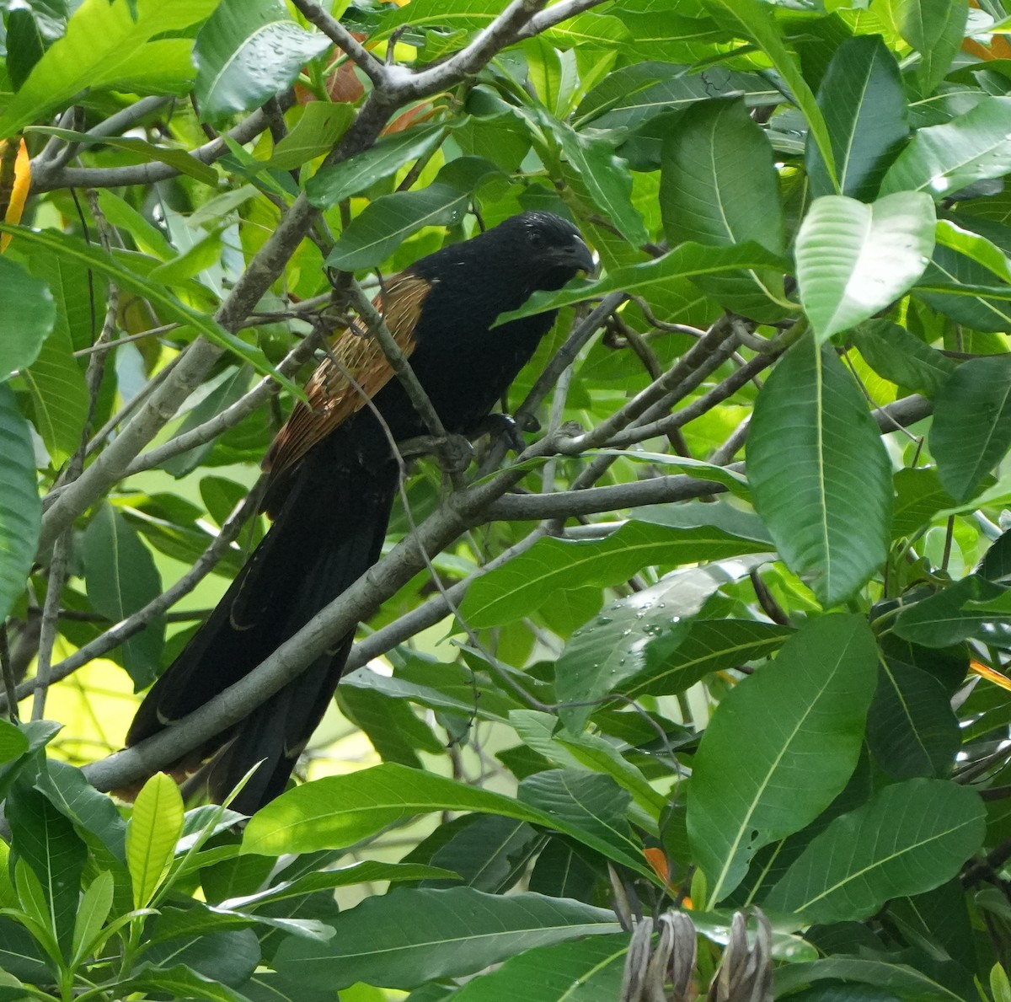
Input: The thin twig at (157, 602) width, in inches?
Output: 0.4 in
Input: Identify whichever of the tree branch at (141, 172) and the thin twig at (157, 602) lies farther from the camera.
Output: the thin twig
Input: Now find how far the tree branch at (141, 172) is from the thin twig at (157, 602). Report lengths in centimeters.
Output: 26.7 cm
